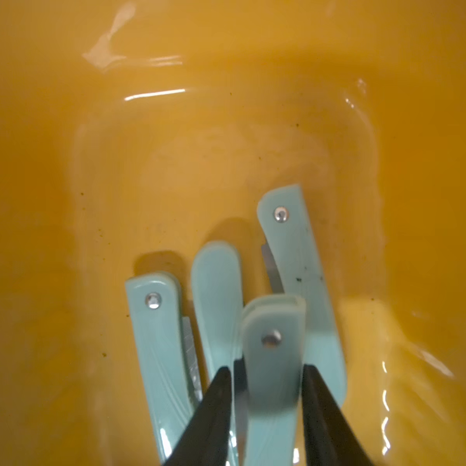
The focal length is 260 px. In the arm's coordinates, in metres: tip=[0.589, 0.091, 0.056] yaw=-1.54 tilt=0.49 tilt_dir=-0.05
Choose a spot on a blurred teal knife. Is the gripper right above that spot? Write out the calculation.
Blurred teal knife: pixel (273, 335)
Spot straight below the gripper: (269, 380)
Offset right in the picture ≈ 0.001 m
Offset up in the picture ≈ 0.020 m
Picture right, in the arm's axes = (cos(yaw), sin(yaw)) = (cos(-1.54), sin(-1.54)) = (0.031, -1.000)
Picture up, in the arm's axes = (-sin(yaw), cos(yaw)) = (1.000, 0.031)
Move = offset right · picture right + offset up · picture up = 0.001 · (0.031, -1.000) + 0.020 · (1.000, 0.031) = (0.020, 0.000) m
New position = tip + move = (0.589, 0.091) + (0.020, 0.000) = (0.609, 0.091) m
Length of the move = √(0.020² + 0.000²) = 0.02000 m
Lined up (within 0.02 m)? 0.02000 ≥ 0.02, so no
